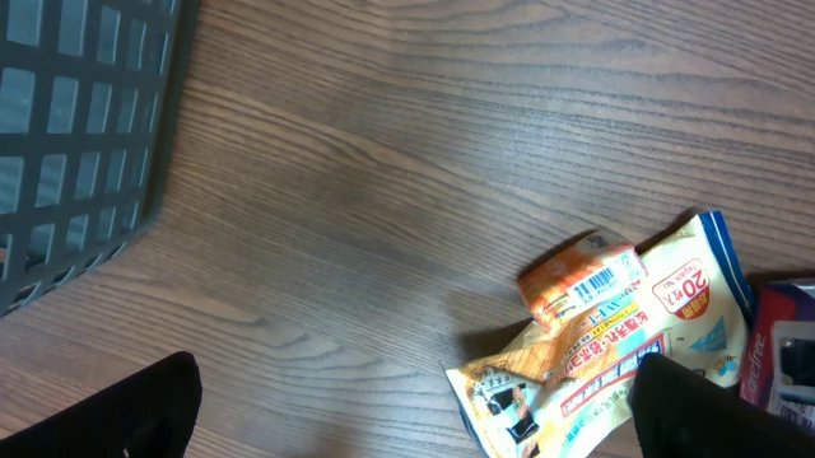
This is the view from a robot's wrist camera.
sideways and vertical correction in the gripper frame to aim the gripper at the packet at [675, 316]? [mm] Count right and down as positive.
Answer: [191, 113]
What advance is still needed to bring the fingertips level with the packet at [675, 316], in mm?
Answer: 167
